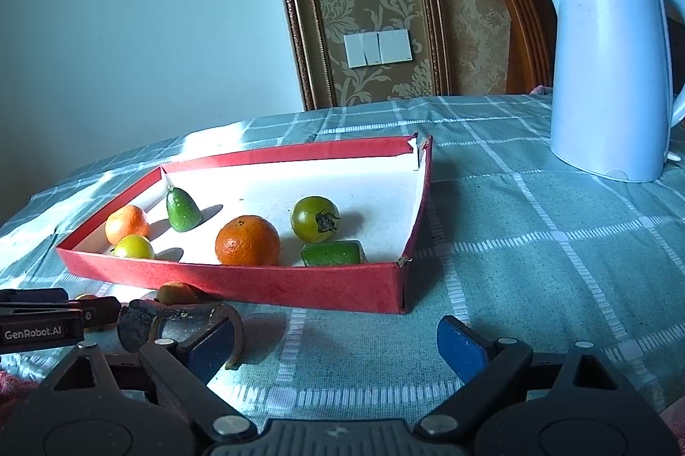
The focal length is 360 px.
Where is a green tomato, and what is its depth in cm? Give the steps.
Position in the image: (314, 217)
Edges: (291, 219), (339, 219)
Size in pixels = 339 - 291 = 48 px
True size: about 3.3 cm
Depth = focal length * true size / size in pixels = 360 * 3.3 / 48 = 24.8 cm
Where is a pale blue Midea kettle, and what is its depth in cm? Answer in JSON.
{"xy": [617, 110], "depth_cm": 24.3}
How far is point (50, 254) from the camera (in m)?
0.334
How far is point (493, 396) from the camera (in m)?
0.064
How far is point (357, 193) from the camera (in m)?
0.308
